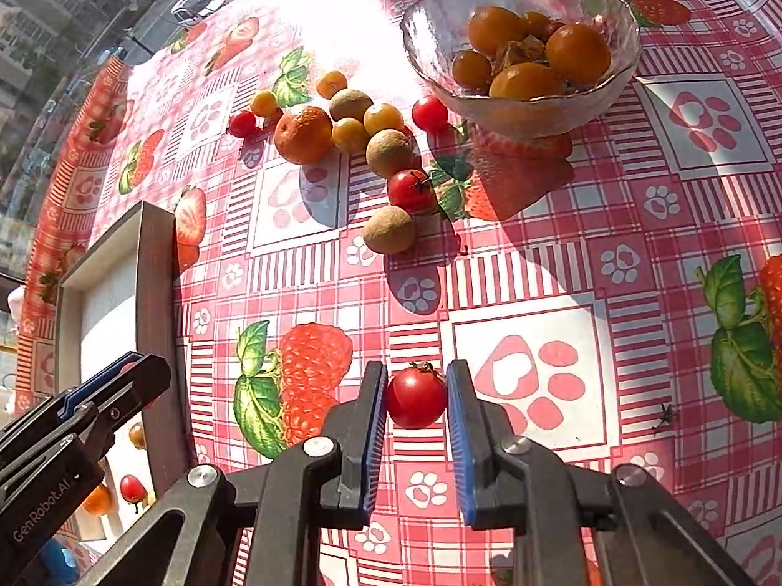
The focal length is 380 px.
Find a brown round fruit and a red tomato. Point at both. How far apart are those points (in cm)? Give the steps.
Brown round fruit: pixel (525, 80), depth ≈ 16.1 cm
Red tomato: pixel (415, 392), depth ≈ 11.5 cm
Gap across the image ≈ 14.1 cm
Depth gap = 16.1 − 11.5 = 4.6 cm
Total distance = √(gap across the image² + depth gap²) = √(14.1² + 4.6²) = 14.8 cm
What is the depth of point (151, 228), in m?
0.245
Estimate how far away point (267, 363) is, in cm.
20.5
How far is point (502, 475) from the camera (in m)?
0.073
